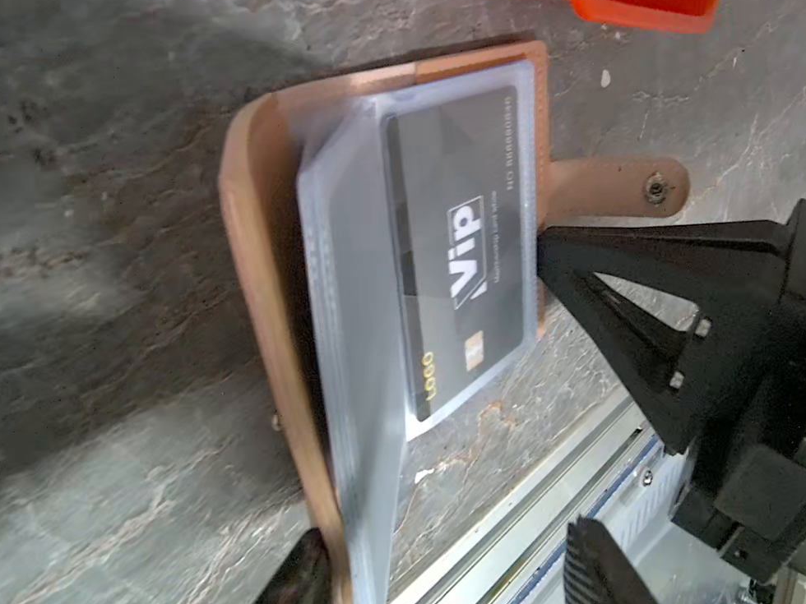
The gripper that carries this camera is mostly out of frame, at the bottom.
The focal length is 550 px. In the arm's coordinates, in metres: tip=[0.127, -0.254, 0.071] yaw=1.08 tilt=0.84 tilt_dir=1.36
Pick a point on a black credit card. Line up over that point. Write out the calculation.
Black credit card: at (452, 149)
Spot straight below the gripper: (259, 420)
Offset right in the image ≈ 0.058 m
Offset up in the image ≈ 0.058 m
Image right, in the arm's axes = (cos(yaw), sin(yaw)) = (cos(1.08), sin(1.08)) = (0.471, 0.882)
Image up, in the arm's axes = (-sin(yaw), cos(yaw)) = (-0.882, 0.471)
Move = offset right * image right + offset up * image up = 0.058 * (0.471, 0.882) + 0.058 * (-0.882, 0.471) = (-0.024, 0.078) m
Target = tip + move = (0.127, -0.254) + (-0.024, 0.078) = (0.103, -0.176) m
Length of the move = sqrt((-0.024)^2 + 0.078^2) = 0.082 m
Already lined up (within 0.02 m)? 0.082 >= 0.02, so no
